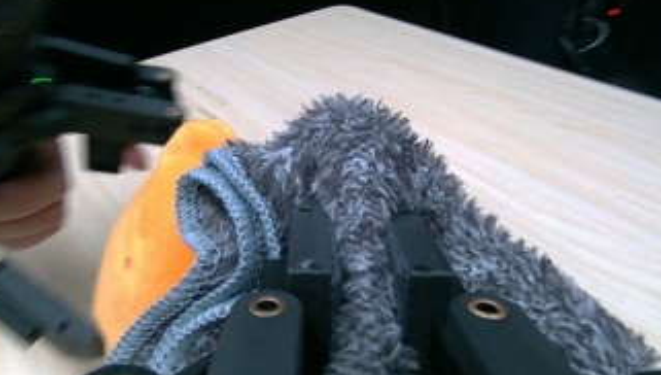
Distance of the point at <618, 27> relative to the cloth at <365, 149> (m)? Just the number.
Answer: 1.914
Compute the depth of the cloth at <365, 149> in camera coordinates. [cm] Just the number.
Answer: 11.4
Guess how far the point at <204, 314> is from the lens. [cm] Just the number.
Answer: 8.7
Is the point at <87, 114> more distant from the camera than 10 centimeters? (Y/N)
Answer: Y
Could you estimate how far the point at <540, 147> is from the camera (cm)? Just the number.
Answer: 38.0
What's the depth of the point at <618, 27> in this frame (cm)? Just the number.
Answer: 164.5
